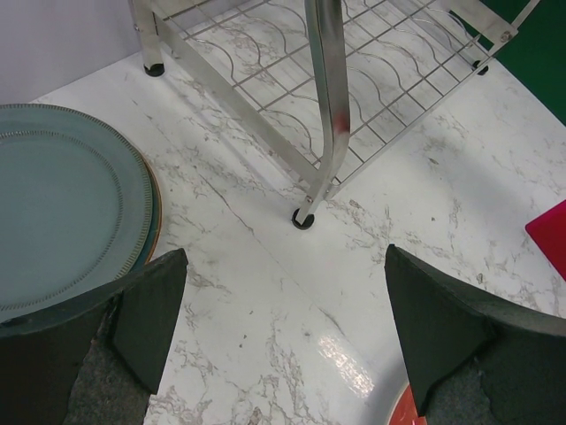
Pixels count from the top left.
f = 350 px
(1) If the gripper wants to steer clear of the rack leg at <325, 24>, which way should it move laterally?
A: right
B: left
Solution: B
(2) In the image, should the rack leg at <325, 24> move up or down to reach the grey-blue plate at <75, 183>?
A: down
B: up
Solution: A
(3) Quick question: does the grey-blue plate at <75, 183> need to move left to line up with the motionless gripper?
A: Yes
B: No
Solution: B
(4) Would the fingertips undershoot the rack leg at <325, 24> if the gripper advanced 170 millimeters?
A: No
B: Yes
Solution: A
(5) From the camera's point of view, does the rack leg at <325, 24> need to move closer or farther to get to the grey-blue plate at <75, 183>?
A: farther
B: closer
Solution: A
